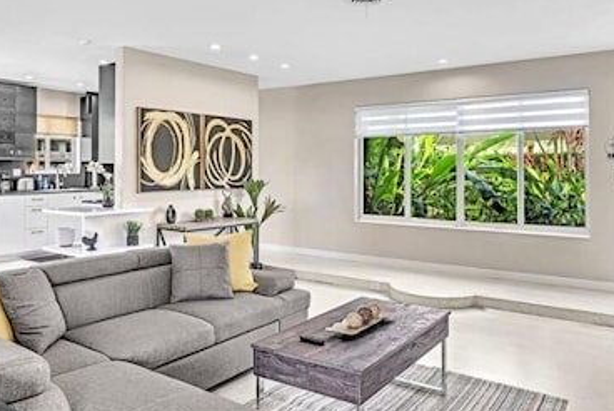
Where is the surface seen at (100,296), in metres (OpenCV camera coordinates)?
(-1.29, 0.57, 3.34)

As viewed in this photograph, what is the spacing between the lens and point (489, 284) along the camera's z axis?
20.2 ft

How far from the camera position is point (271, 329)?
379 centimetres

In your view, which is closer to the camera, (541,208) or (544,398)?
(544,398)

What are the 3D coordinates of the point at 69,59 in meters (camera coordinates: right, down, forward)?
(-2.75, -1.69, 6.05)

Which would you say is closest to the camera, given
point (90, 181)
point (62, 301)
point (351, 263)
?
point (62, 301)

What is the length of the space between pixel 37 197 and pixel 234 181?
3046 millimetres

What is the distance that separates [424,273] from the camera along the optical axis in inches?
269

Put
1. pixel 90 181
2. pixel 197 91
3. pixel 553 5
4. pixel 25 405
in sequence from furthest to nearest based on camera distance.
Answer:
1. pixel 90 181
2. pixel 197 91
3. pixel 553 5
4. pixel 25 405

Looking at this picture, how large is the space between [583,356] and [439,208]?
3.09 metres

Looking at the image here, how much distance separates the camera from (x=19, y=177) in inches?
314

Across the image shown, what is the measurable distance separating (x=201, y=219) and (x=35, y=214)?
117 inches

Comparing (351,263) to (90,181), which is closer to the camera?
(351,263)

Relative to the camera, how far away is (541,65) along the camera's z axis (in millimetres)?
6204

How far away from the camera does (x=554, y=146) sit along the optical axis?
630 centimetres

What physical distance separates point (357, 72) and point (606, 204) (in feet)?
10.6

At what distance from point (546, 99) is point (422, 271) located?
246cm

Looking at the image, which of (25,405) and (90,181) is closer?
(25,405)

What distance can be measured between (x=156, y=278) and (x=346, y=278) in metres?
3.11

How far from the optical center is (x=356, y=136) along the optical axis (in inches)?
301

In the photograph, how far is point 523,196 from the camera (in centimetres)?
650

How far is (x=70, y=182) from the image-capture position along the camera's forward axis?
8.64m

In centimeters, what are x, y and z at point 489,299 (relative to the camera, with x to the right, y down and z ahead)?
(180, 93, 556)
